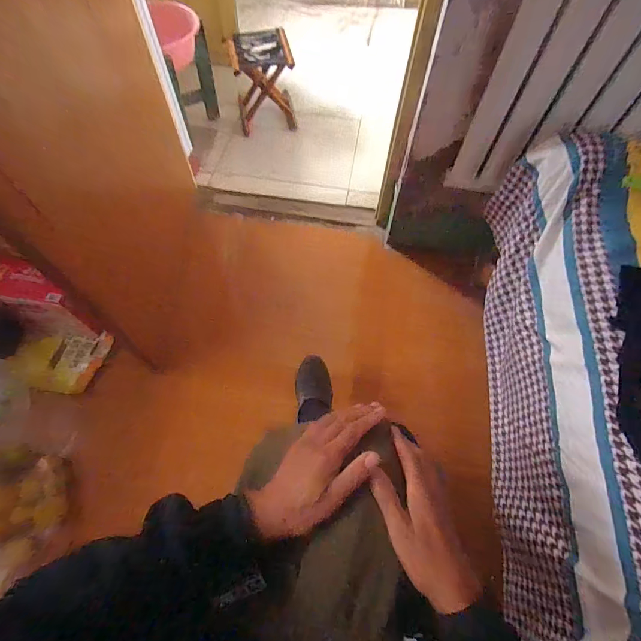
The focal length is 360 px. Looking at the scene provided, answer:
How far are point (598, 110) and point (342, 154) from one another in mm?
1023

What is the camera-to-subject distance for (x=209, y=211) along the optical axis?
1.363 m

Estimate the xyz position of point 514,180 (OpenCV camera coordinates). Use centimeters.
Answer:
(47.5, -34.3, 88.6)

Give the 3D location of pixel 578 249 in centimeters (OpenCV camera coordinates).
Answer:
(52.8, -14.5, 73.9)

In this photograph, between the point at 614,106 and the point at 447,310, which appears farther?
the point at 447,310

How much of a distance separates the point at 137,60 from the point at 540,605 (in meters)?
1.511

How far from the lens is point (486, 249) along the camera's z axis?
1.089m

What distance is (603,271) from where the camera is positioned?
2.305 feet

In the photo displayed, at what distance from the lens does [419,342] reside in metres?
1.216

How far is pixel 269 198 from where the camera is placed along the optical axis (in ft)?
4.825

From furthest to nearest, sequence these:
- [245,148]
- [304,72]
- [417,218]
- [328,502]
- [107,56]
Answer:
[304,72] → [245,148] → [417,218] → [107,56] → [328,502]

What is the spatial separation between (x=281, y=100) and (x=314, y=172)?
0.359 meters

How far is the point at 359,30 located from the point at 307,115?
711 millimetres

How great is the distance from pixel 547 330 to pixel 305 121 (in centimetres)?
145.0

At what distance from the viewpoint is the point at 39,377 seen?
1031 millimetres

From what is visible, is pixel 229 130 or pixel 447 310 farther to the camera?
pixel 229 130

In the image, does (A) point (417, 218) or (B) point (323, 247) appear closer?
(A) point (417, 218)

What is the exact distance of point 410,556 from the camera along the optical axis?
35.0 cm

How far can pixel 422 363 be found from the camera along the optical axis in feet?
3.814

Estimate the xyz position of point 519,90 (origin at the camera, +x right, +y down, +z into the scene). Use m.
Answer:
(0.449, -0.517, 0.814)

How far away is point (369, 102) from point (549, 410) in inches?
64.71

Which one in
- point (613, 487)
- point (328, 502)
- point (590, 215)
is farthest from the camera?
point (590, 215)

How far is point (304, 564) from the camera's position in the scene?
1.242ft
